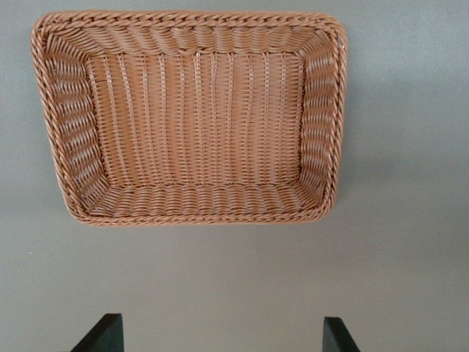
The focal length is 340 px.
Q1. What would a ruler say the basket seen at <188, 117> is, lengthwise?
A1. 0.343m.

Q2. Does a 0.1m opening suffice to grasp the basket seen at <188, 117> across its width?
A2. No.

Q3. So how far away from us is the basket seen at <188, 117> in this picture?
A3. 0.448m.

